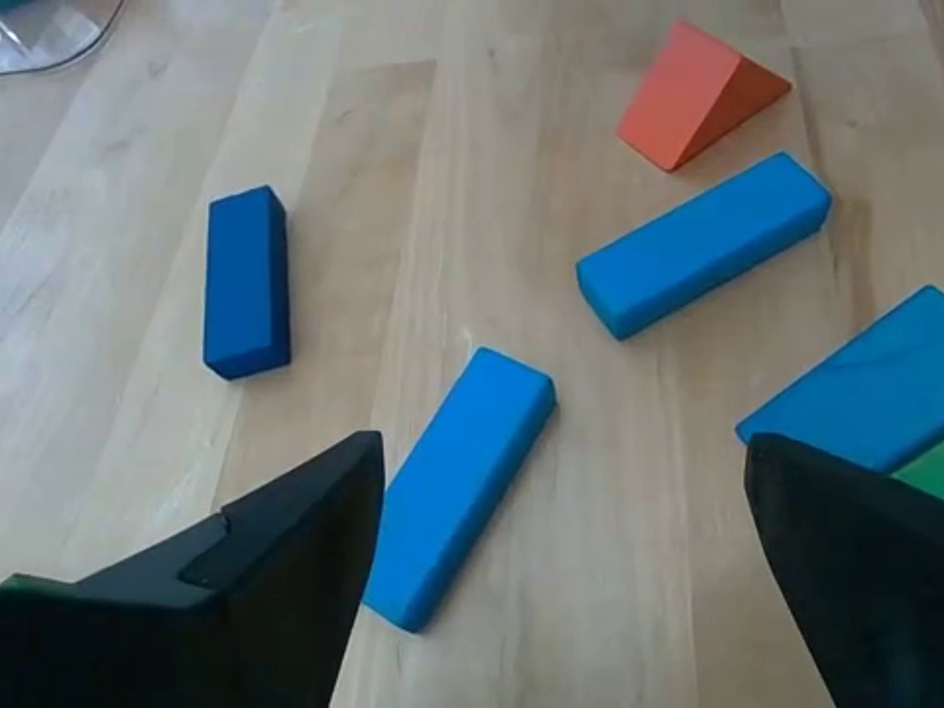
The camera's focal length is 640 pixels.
- width of the blue bar at column 453, row 486 in scene: 2.8 cm.
- real length of the blue bar at column 453, row 486: 7.5 cm.
